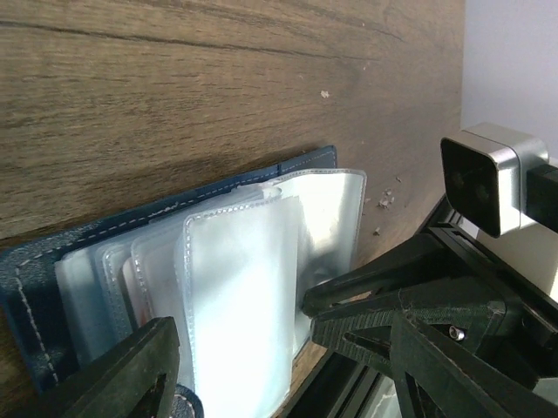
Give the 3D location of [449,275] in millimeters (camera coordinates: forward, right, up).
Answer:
(180, 89, -34)

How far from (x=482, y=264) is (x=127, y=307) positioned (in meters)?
0.161

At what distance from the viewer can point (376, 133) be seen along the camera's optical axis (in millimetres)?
258

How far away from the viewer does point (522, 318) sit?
14.6 cm

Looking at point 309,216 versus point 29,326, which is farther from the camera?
point 309,216

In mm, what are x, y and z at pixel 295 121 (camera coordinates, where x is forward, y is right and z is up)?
(169, 6, 45)

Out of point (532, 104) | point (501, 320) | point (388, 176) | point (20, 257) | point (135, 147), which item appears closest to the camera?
point (20, 257)

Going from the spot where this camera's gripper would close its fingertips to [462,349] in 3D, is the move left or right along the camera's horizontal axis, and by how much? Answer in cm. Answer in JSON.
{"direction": "right", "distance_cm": 3.6}

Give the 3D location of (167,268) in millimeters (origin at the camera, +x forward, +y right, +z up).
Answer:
(95, -32, -16)

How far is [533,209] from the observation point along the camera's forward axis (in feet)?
0.457

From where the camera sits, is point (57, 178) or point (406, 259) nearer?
point (57, 178)

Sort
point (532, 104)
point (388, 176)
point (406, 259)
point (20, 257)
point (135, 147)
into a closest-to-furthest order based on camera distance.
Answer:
point (20, 257) < point (135, 147) < point (406, 259) < point (388, 176) < point (532, 104)

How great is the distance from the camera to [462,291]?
15.0 cm

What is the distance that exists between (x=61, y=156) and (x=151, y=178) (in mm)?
26

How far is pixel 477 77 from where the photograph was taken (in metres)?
0.579

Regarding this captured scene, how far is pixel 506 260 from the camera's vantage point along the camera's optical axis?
0.171 m

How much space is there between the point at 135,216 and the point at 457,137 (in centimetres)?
14.4

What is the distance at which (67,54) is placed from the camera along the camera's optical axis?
84 millimetres

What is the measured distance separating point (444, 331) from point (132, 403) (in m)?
0.137

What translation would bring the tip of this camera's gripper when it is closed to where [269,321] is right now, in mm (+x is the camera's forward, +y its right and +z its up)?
(36, -6, -8)

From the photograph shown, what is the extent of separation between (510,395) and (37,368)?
101 mm

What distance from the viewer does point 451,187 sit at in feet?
0.568

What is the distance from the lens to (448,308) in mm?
144

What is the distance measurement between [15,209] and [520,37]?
0.688 metres

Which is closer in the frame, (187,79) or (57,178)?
(57,178)

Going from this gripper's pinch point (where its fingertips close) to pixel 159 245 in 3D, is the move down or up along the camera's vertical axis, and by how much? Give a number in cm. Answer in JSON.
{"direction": "up", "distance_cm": 2.6}

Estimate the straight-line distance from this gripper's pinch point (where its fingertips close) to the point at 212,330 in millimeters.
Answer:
26
